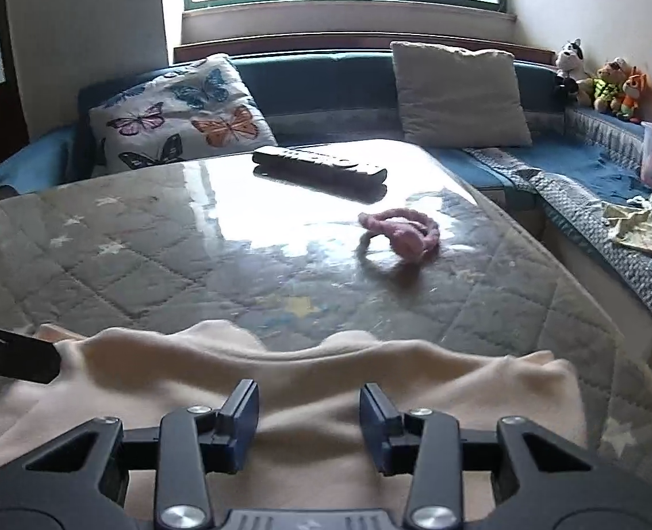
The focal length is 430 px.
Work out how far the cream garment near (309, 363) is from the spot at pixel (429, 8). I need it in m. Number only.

2.71

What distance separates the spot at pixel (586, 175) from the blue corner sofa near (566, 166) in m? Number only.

0.10

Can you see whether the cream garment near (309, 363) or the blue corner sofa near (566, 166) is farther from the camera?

blue corner sofa

